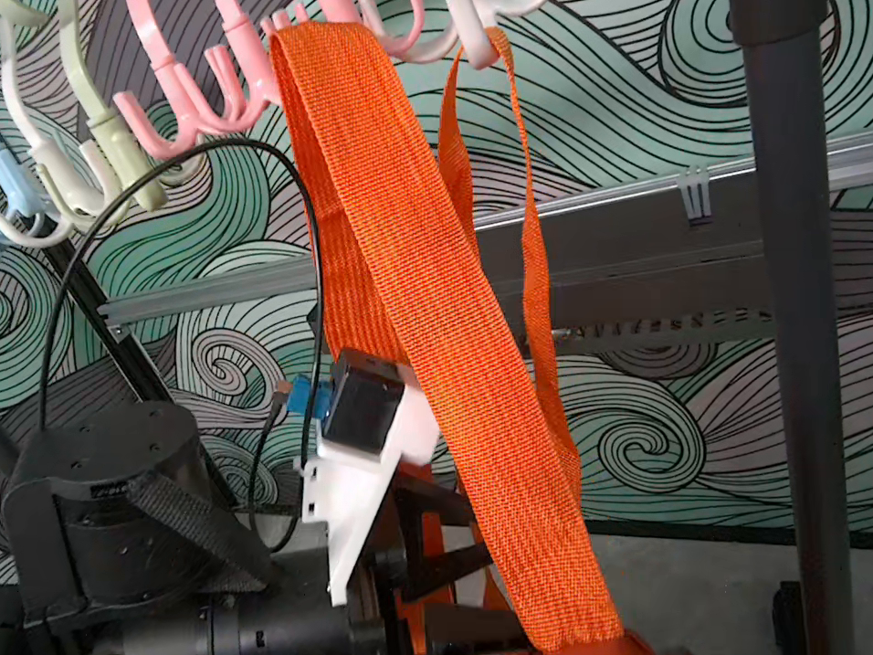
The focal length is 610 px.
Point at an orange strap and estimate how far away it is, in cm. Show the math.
Pixel: (404, 284)
Endpoints: (286, 29), (558, 648)
Apparent size = √((558 - 286)² + (648 - 29)²) = 676 px
Real size ≈ 21.6 cm
Distance from the camera = focal length · real size / apparent size = 610 · 21.6 / 676 = 19.5 cm
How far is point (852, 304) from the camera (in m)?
0.530
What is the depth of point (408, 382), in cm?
24.2
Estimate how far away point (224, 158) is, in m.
0.715
